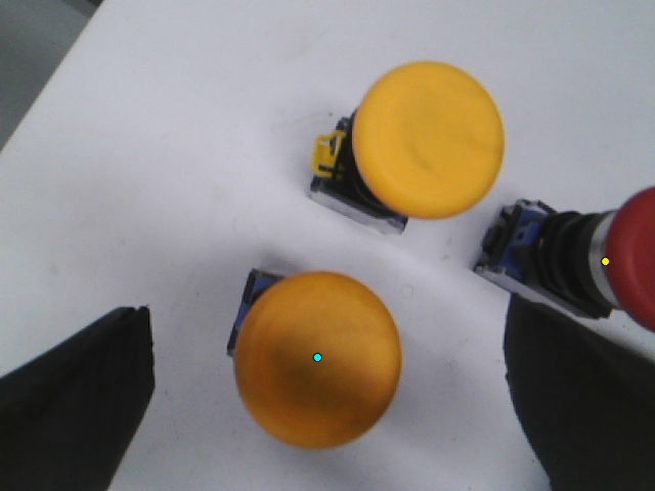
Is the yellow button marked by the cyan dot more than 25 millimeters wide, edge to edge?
yes
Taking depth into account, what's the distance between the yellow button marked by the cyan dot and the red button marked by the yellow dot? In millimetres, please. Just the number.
80
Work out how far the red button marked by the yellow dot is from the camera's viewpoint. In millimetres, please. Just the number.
132
